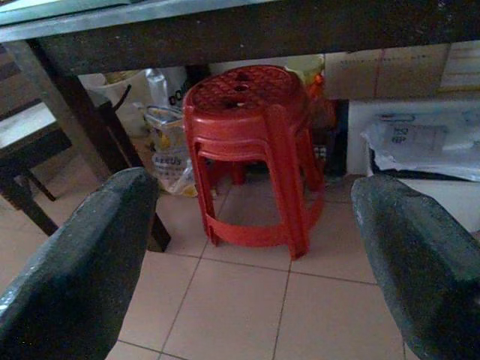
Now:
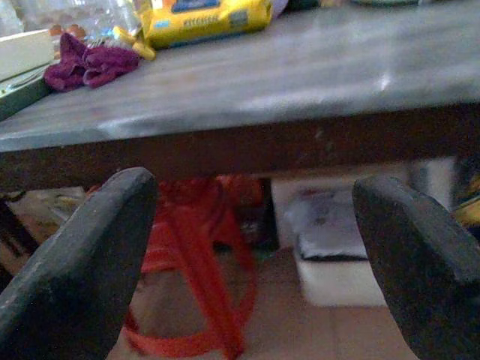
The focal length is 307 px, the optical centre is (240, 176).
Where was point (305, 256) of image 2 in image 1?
[380, 168]
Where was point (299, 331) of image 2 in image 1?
[360, 243]
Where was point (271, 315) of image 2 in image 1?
[334, 228]
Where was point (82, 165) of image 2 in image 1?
[215, 38]
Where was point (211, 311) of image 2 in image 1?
[286, 208]
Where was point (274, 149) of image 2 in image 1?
[393, 22]
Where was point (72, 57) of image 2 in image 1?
out of view
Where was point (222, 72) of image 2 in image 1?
out of view
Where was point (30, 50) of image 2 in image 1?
out of view
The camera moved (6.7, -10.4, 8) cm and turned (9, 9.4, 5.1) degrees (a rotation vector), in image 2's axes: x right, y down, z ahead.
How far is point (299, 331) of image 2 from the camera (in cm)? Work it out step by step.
In image 1: (360, 243)
Lens distortion: small
Without the rotation = (360, 243) rotated by (-9, -9.4, -5.1) degrees = (316, 282)
Shift in y = 282 - 331 = -49 px
Pixels from centre = 282 - 176 = 106 px
Depth = (focal length * move down - pixels from centre * move ahead) / shift = (307 * (-10.4) - 106 * 8) / (-49) = (-3192.8 - 848) / (-49) = -4040.8 / (-49) = 82.5 cm
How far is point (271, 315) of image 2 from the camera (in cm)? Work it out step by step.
In image 1: (334, 228)
Lens distortion: small
Without the rotation = (334, 228) rotated by (-9, -9.4, -5.1) degrees = (290, 270)
Shift in y = 270 - 315 = -45 px
Pixels from centre = 270 - 176 = 94 px
Depth = (focal length * move down - pixels from centre * move ahead) / shift = (307 * (-10.4) - 94 * 8) / (-45) = (-3192.8 - 752) / (-45) = -3944.8 / (-45) = 87.7 cm
